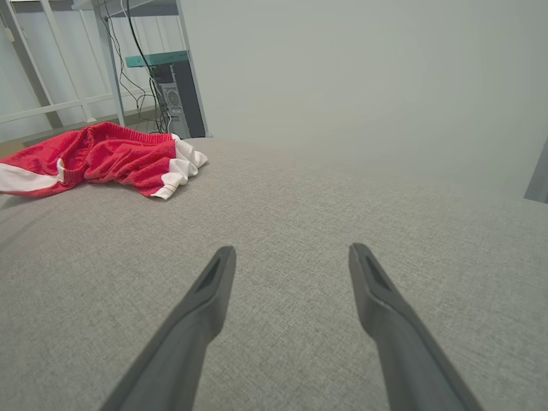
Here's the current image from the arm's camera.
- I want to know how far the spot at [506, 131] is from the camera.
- 45.6 cm
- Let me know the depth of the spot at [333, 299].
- 14.9 cm
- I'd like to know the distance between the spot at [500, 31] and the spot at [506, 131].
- 15.2 cm
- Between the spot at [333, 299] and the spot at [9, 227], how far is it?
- 32.8 cm
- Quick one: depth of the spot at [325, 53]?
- 63.4 cm
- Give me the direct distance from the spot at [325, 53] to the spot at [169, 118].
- 130.8 cm
